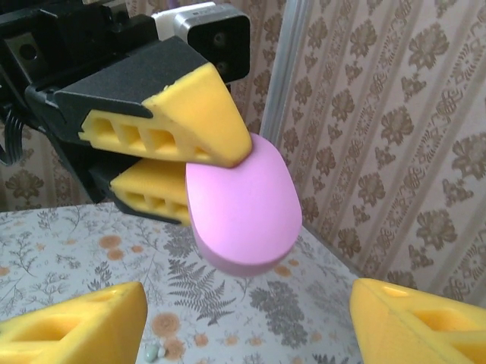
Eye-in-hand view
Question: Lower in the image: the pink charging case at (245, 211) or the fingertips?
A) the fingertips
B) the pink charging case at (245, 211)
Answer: A)

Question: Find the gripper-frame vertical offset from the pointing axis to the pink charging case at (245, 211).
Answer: 19 millimeters up.

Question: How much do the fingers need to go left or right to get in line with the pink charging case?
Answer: 1 millimeter left.

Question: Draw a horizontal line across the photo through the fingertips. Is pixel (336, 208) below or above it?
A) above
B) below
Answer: A)

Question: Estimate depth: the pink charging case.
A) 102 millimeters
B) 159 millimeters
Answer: A)

